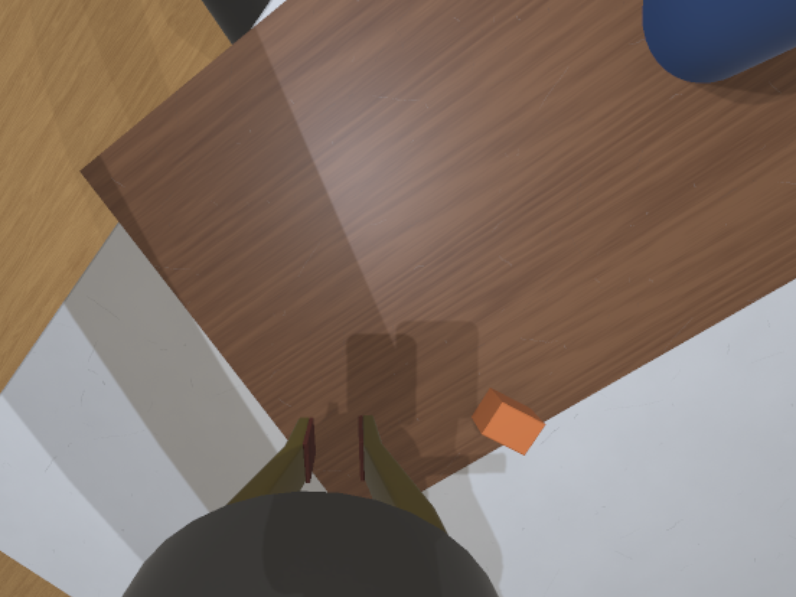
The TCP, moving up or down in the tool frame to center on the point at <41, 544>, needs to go 0.160 m down.
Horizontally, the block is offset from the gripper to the right.
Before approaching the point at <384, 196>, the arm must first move 0.024 m right and 0.092 m up.
